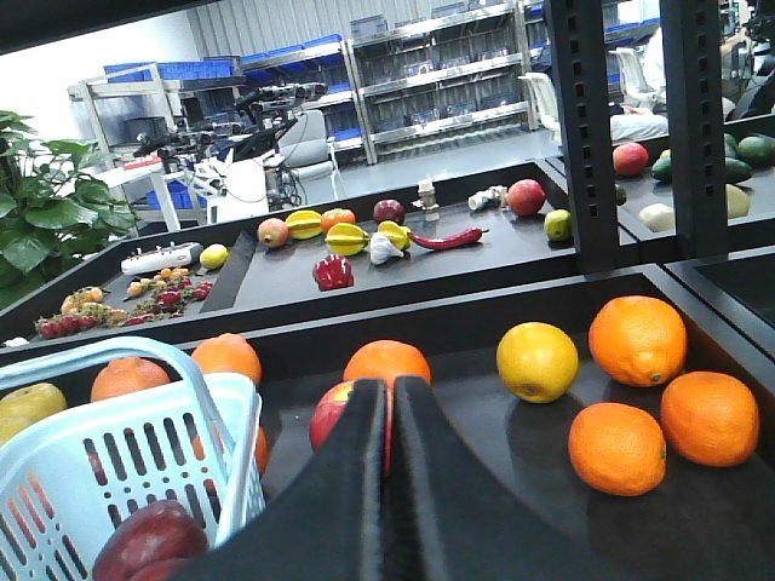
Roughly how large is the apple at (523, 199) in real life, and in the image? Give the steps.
Physical size ~ 7.7 cm
Endpoints: (513, 210), (539, 183)
Size in pixels = sqrt((539 - 513)**2 + (210 - 183)**2) = 37 px
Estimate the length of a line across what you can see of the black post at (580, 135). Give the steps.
Physical size ~ 5.5 cm
Endpoints: (562, 137), (609, 132)
Size in pixels = sqrt((609 - 562)**2 + (137 - 132)**2) = 47 px
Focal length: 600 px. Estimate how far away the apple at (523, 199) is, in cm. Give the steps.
Depth = focal length * physical size / size in pixels = 600 * 7.7 / 37 = 124.9 cm
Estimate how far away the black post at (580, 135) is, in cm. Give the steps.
Depth = focal length * physical size / size in pixels = 600 * 5.5 / 47 = 70.2 cm
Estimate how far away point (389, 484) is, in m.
0.094
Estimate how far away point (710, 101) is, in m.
0.691
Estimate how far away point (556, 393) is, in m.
0.616
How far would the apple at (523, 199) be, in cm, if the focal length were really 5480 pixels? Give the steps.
Depth = focal length * physical size / size in pixels = 5480 * 7.7 / 37 = 1140.4 cm
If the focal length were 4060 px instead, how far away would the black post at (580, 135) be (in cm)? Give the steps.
Depth = focal length * physical size / size in pixels = 4060 * 5.5 / 47 = 475.1 cm
